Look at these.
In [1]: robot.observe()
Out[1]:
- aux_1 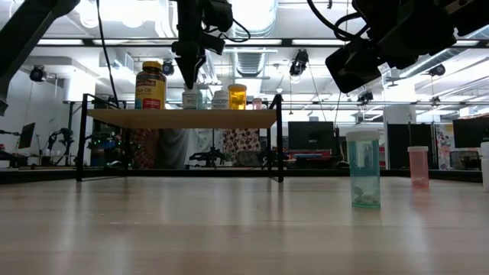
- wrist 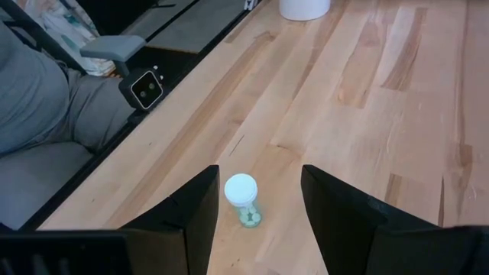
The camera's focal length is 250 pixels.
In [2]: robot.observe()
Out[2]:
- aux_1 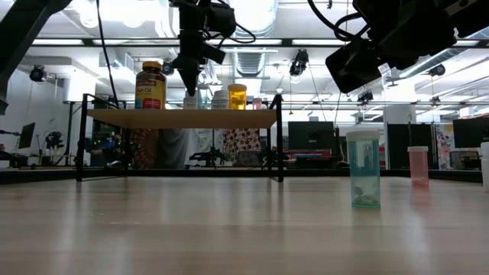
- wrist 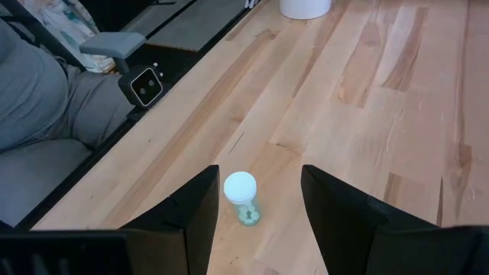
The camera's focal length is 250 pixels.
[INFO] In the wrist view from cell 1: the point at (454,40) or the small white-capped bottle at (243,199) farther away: the point at (454,40)
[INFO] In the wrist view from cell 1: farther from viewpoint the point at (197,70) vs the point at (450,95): the point at (197,70)
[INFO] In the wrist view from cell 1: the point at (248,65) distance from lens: 41.4 centimetres
